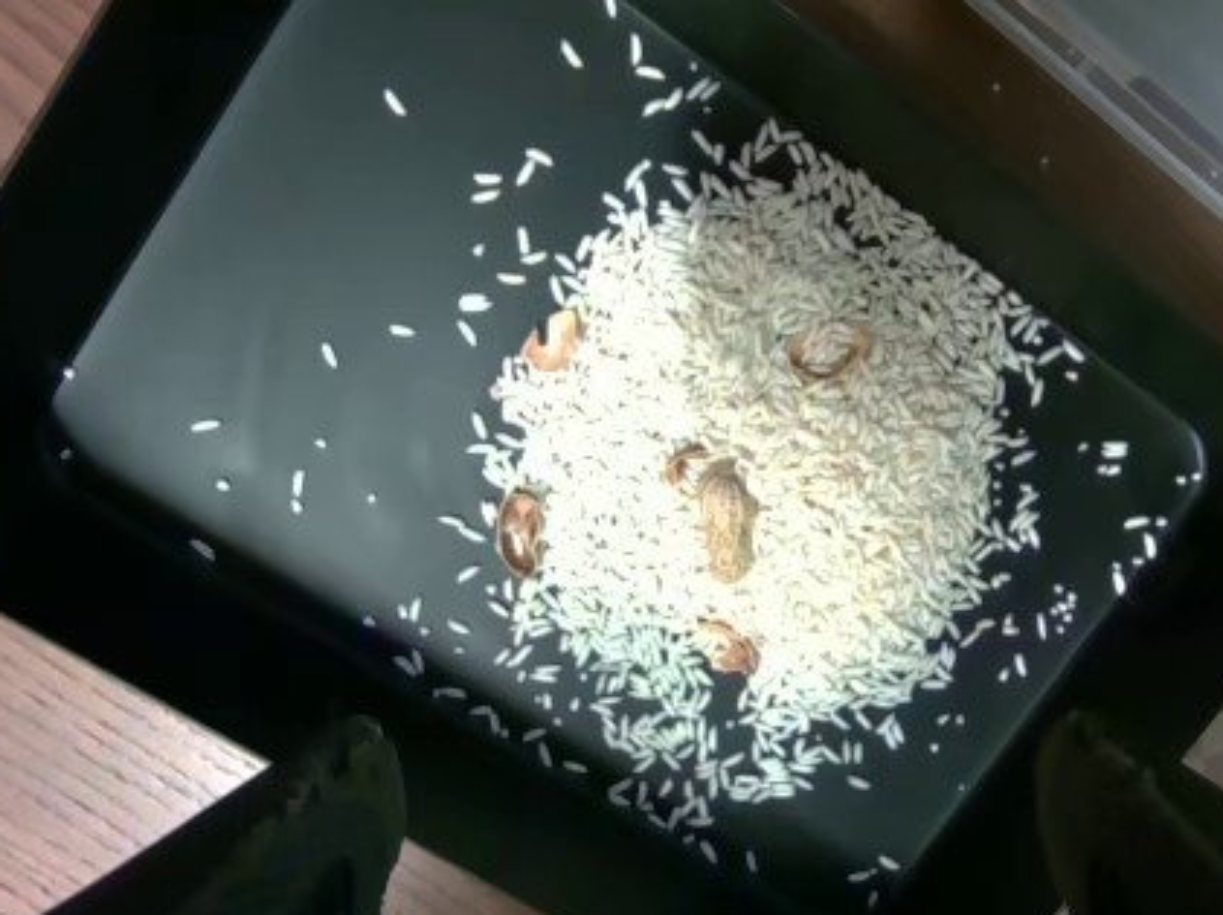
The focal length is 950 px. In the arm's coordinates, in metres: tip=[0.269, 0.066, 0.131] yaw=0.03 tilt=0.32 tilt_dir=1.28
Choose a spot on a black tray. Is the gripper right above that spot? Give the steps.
Black tray: at (103, 474)
Spot straight below the gripper: (651, 483)
Error right in the image ≈ -0.129 m
Error up in the image ≈ 0.003 m
Image right, in the arm's axes = (cos(yaw), sin(yaw)) = (cos(0.03), sin(0.03)) = (1.000, 0.030)
Image up, in the arm's axes = (-sin(yaw), cos(yaw)) = (-0.030, 1.000)
Move = error right × image right + error up × image up = -0.129 × (1.000, 0.030) + 0.003 × (-0.030, 1.000) = (-0.129, -0.001) m
Goal = tip + move = (0.269, 0.066) + (-0.129, -0.001) = (0.140, 0.065) m
Distance to move = √((-0.129)² + (-0.001)²) = 0.129 m
Lined up (within 0.02 m)? 0.129 ≥ 0.02, so no
